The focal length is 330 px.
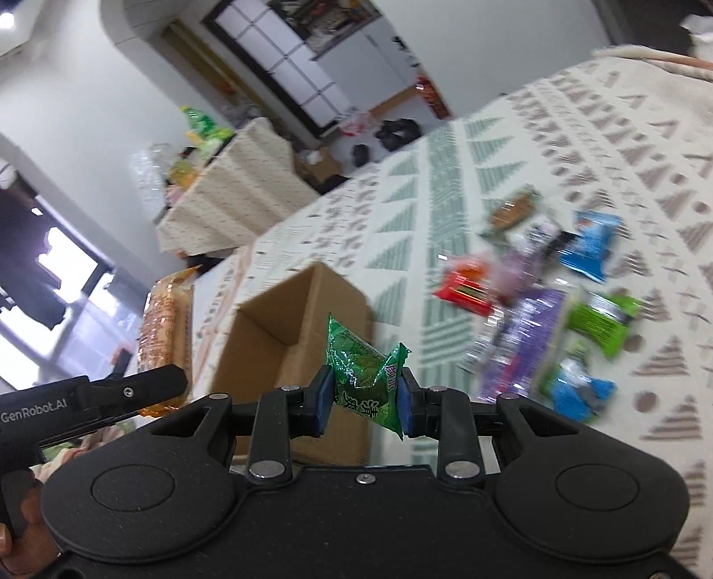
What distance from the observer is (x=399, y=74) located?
219.8cm

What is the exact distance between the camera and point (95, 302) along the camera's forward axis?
7.092 ft

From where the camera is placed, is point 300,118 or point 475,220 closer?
point 475,220

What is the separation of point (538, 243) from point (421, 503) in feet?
0.858

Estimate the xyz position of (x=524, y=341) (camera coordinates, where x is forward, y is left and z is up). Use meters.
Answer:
(0.213, -0.111, -0.034)

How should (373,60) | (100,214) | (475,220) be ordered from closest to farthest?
(475,220), (100,214), (373,60)

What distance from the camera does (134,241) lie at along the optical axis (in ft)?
4.862

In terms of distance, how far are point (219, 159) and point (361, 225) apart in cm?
61.1

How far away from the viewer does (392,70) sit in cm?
217.8

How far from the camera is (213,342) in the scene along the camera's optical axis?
674 mm

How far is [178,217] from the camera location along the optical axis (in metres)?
0.926

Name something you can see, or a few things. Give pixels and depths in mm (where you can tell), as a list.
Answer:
- red packet (463, 287): 298 mm
- purple packet (521, 339): 216 mm
- orange packet (164, 325): 173 mm
- box (289, 356)
- small green snack packet (362, 378): 127 mm

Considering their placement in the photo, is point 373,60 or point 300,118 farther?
point 300,118

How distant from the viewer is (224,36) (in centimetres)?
231.6

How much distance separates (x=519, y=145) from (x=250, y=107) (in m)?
3.151

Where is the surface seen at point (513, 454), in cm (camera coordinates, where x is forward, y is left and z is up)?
(6.7, -3.5, -3.9)

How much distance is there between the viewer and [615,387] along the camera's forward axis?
0.169 m

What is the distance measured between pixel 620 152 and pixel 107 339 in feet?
10.492
